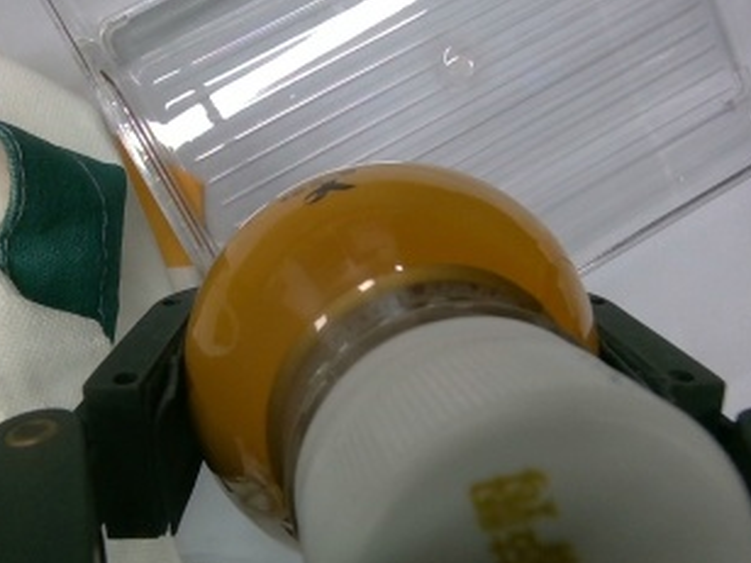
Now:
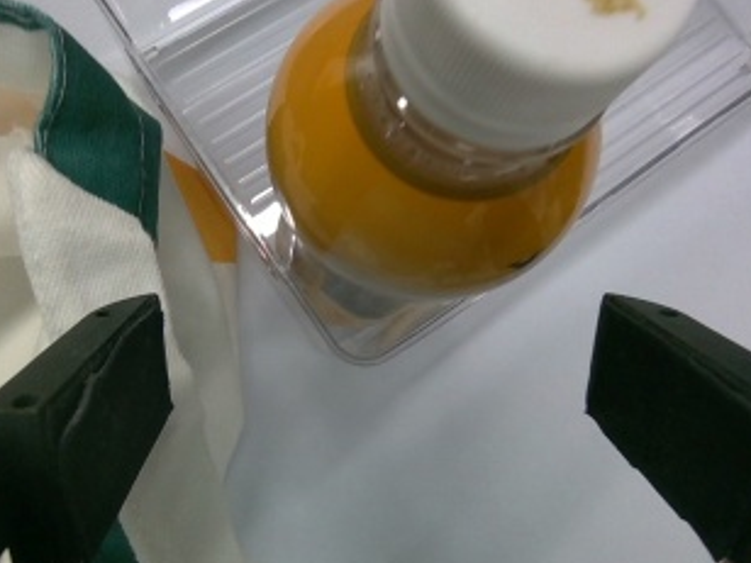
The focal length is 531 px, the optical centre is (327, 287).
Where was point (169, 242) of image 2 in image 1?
[127, 267]
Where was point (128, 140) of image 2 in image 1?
[89, 227]
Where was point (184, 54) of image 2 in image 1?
[156, 27]
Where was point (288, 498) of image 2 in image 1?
hidden
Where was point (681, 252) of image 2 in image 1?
[623, 283]
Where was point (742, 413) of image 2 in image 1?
on the gripper
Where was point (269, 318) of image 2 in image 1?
hidden
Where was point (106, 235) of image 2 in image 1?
[66, 349]
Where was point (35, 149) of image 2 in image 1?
out of view
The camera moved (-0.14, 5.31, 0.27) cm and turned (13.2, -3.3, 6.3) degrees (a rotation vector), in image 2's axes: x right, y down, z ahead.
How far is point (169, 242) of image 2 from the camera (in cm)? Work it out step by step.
Match in image 1: (127, 267)
Lens distortion: small
Corrected for the turn = (127, 267) rotated by (-13.2, 3.3, -6.3) degrees = (163, 410)
Parallax in y = 410 - 242 = 168 px
Pixels from centre = 410 - 287 = 123 px
Depth = (focal length * move down - pixels from centre * move ahead) / parallax = (531 * 5.31 - 123 * 0.27) / 168 = (2819.61 - 33.21) / 168 = 2786.4 / 168 = 16.6 cm
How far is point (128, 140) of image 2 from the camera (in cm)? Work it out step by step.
Match in image 1: (89, 227)
Lens distortion: small
Corrected for the turn = (89, 227) rotated by (-13.2, 3.3, -6.3) degrees = (125, 374)
Parallax in y = 374 - 140 = 234 px
Pixels from centre = 374 - 287 = 87 px
Depth = (focal length * move down - pixels from centre * move ahead) / parallax = (531 * 5.31 - 87 * 0.27) / 234 = (2819.61 - 23.49) / 234 = 2796.12 / 234 = 11.9 cm
